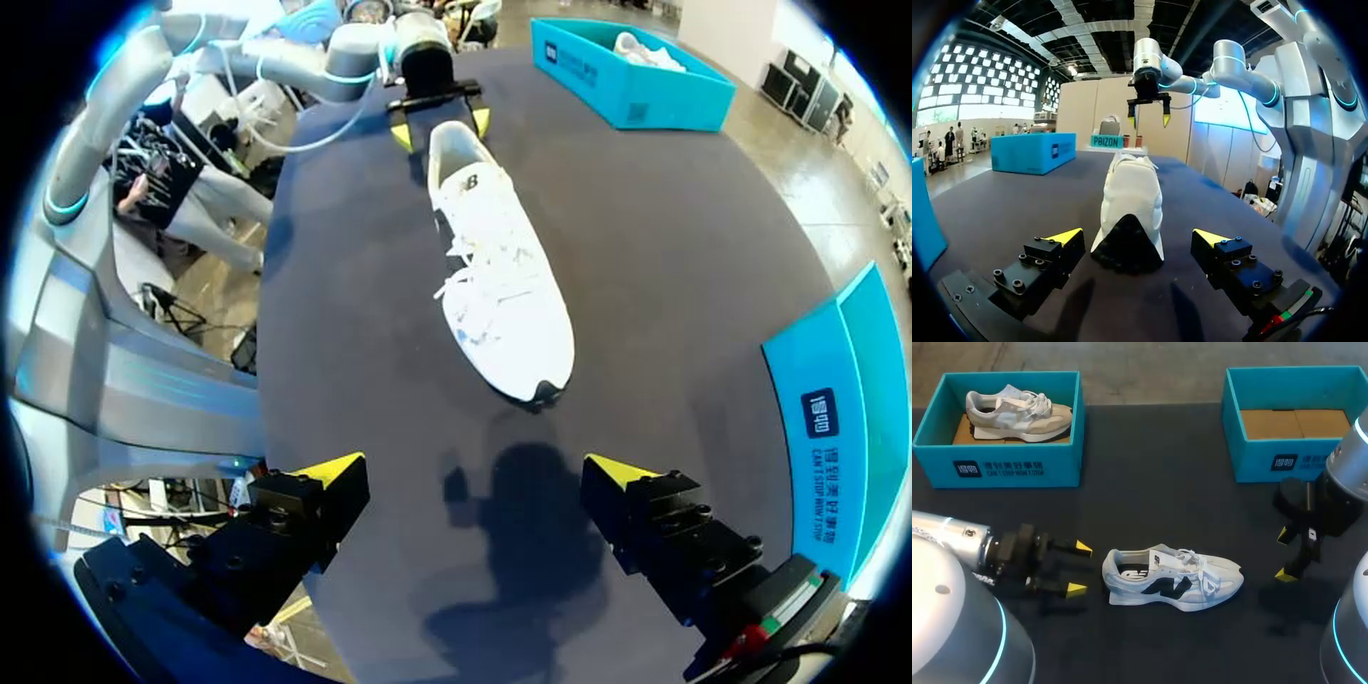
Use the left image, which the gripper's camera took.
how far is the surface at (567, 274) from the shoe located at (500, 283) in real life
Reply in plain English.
distance from the shoe located at (500, 283) to the surface at (567, 274) is roughly 0.112 m
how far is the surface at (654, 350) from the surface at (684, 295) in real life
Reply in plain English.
distance from the surface at (684, 295) to the surface at (654, 350) is roughly 0.085 m
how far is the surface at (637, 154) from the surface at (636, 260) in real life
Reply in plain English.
distance from the surface at (636, 260) to the surface at (637, 154) is roughly 0.221 m
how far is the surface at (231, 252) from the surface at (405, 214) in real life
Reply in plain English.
distance from the surface at (405, 214) to the surface at (231, 252) is roughly 1.511 m
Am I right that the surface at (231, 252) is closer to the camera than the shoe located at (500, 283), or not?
No.
